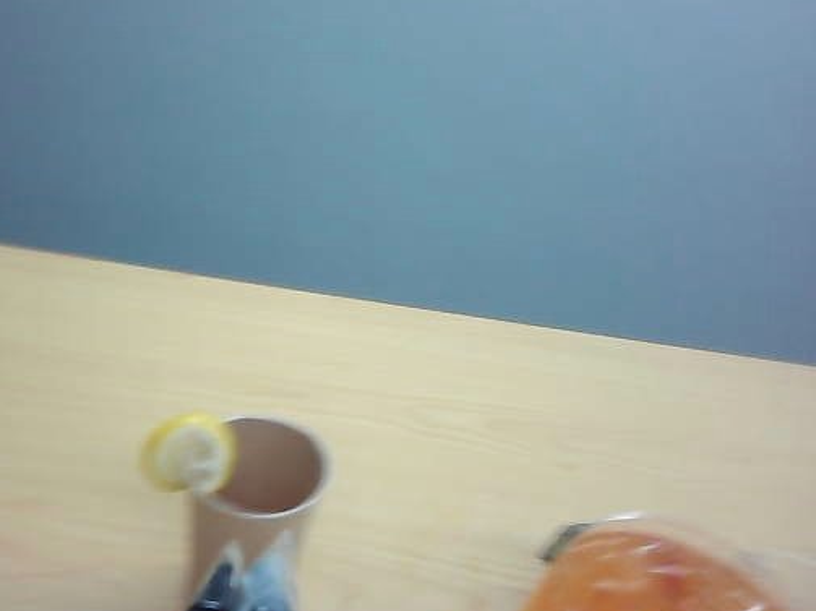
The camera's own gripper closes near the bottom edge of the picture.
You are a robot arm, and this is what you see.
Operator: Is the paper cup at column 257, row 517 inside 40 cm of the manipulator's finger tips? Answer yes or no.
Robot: Yes.
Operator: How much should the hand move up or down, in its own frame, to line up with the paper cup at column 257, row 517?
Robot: Down: 17.4 cm.
